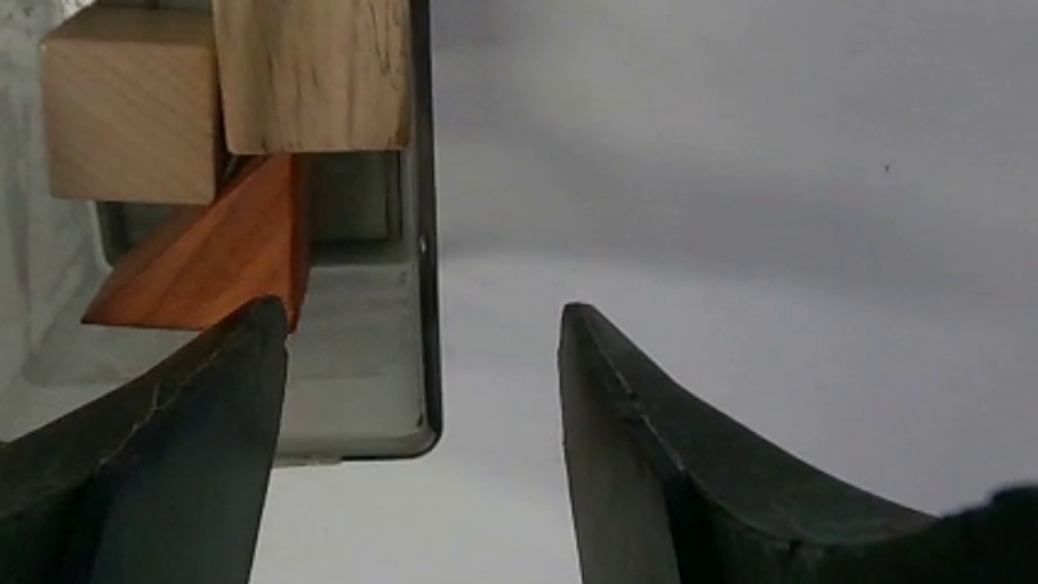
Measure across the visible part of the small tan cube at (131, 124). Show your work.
Physical size ≈ 3.7 cm
Opposite edges: (131, 6), (131, 202)
Apparent size = 202 − 6 = 196 px
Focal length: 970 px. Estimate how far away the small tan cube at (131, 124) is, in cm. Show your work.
Depth = focal length × physical size ÷ apparent size = 970 × 3.7 ÷ 196 = 18.3 cm
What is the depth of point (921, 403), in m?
0.231
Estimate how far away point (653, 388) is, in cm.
10.4
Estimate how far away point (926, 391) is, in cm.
22.9
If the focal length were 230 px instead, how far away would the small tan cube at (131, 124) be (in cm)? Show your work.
Depth = focal length × physical size ÷ apparent size = 230 × 3.7 ÷ 196 = 4.3 cm
